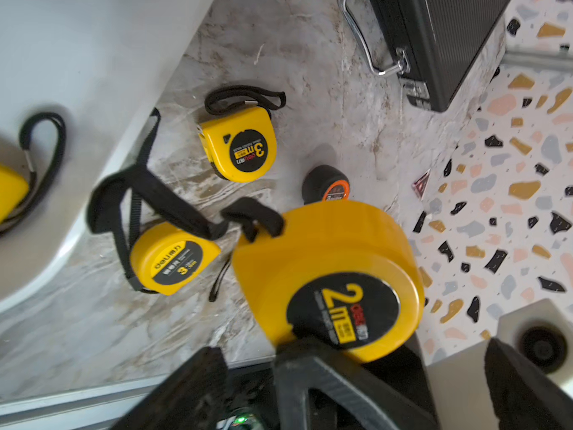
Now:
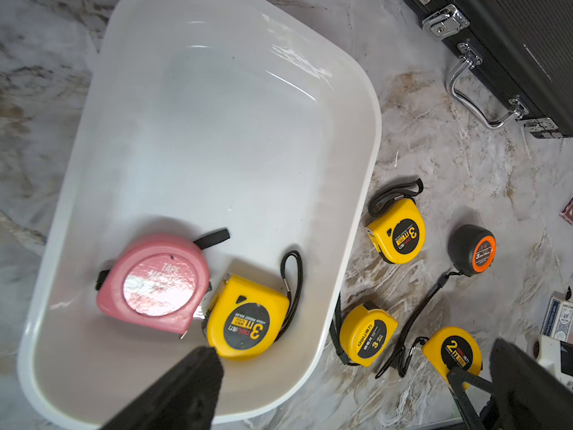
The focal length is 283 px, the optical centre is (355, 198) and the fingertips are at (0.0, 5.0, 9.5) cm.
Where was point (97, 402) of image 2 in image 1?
out of view
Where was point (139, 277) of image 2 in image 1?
out of view
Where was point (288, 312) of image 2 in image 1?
[24, 201]
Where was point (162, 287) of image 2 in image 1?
out of view
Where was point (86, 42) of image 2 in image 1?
out of view
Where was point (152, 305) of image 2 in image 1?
out of view
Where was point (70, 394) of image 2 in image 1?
out of view
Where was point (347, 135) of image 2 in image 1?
out of view
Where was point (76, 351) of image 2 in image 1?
out of view
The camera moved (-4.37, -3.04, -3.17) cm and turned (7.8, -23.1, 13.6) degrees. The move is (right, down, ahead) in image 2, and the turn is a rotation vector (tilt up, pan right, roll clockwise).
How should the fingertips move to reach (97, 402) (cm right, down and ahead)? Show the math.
Same point in image 1: out of view, so can't triangulate
Estimated depth ≈ 16.1 cm
Right of the camera ≈ -14.8 cm
Down from the camera ≈ 10.9 cm
Offset = (right, down, depth) − fingertips = (-14.8, 10.9, 16.1) − (0.0, 5.0, 9.5) = (-14.8, 5.9, 6.6) cm
Between the fingers? no
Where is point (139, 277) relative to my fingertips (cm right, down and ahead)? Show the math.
Same point in image 1: out of view, so can't triangulate
Estimated depth ≈ 18.6 cm
Right of the camera ≈ -14.2 cm
Down from the camera ≈ 4.8 cm
Offset = (right, down, depth) − fingertips = (-14.2, 4.8, 18.6) − (0.0, 5.0, 9.5) = (-14.2, -0.2, 9.1) cm
Between the fingers? no
